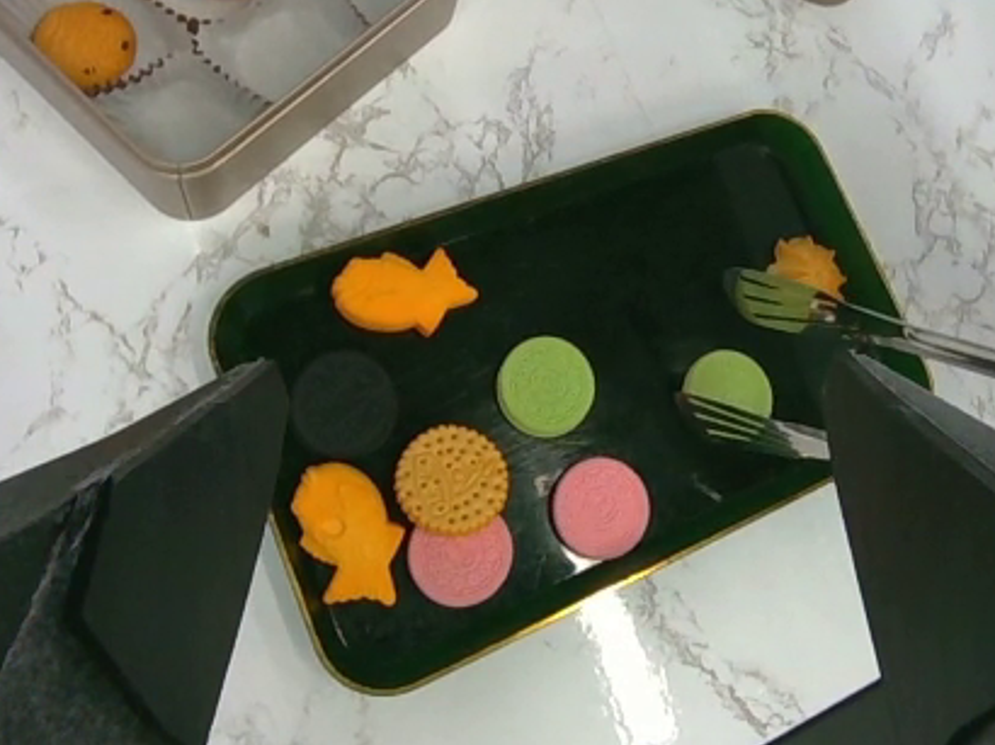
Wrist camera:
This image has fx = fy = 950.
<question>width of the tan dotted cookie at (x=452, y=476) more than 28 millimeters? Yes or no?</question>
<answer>yes</answer>
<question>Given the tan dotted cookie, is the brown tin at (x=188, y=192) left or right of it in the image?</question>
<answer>left</answer>
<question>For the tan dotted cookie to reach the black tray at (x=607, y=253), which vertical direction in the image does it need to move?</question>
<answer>up</answer>
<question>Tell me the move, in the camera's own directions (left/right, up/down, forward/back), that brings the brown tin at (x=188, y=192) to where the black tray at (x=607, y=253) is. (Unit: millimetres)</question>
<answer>right 177; down 24; forward 74</answer>
